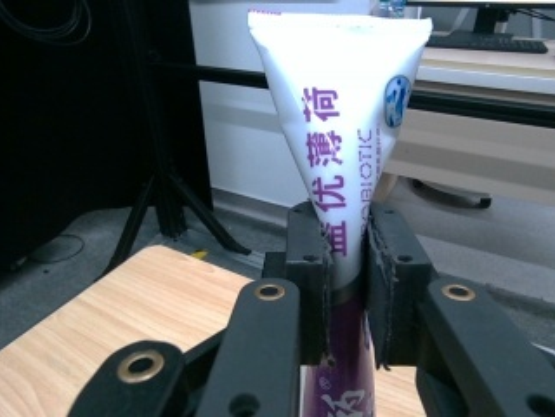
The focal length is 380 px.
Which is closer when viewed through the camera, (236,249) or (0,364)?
(0,364)

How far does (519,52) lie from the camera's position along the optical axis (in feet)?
3.72

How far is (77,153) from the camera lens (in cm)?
139.1

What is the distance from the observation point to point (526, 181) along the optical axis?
113.0cm

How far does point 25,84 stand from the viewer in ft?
3.83

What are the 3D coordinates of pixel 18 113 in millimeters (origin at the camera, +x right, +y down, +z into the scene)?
(-770, -282, 1182)

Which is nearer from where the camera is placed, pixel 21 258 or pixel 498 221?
pixel 21 258

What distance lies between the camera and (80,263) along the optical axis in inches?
58.64

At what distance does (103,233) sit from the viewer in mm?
1642

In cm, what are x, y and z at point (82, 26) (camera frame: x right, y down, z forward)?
(-60.2, -56.3, 121.5)

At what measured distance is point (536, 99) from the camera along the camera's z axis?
3.161ft

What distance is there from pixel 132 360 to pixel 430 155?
52.51 inches

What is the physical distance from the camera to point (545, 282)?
1.27 m

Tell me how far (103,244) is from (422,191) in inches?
58.02

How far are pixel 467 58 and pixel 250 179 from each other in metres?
0.98

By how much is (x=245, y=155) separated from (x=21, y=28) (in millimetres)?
842

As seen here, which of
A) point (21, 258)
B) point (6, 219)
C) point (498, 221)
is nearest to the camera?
point (6, 219)

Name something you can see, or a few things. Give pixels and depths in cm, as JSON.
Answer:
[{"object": "bench", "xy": [141, 304], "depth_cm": 49.1}, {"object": "toothpaste tube", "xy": [335, 112], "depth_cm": 8.3}]
